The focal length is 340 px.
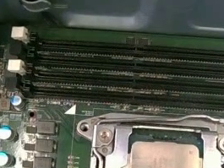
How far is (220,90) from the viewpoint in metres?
0.200

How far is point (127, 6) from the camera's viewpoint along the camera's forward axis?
0.653ft

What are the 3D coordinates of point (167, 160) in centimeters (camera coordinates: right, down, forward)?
(3.1, 4.3, 18.3)

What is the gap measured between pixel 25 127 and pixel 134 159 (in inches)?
2.63

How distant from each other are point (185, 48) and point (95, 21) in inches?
2.26

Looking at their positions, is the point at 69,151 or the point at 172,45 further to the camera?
the point at 172,45

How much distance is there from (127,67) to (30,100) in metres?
0.061

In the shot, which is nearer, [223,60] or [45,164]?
[45,164]

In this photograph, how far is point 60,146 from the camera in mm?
193

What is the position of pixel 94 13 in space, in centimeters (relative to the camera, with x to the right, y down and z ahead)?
(-1.1, -4.2, 21.0)

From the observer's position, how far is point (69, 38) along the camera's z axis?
21.4cm

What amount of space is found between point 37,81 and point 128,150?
0.223 feet

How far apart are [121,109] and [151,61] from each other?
0.112 feet

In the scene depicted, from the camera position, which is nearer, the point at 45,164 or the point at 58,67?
the point at 45,164

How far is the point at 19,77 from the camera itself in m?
0.194

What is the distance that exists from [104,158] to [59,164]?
0.087 ft

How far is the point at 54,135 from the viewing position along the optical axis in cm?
19.4

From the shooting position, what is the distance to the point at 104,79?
20.3 cm

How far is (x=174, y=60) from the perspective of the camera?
209 mm

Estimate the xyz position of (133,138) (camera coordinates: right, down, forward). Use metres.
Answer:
(0.012, 0.032, 0.191)

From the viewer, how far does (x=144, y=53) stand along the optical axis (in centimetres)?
20.7
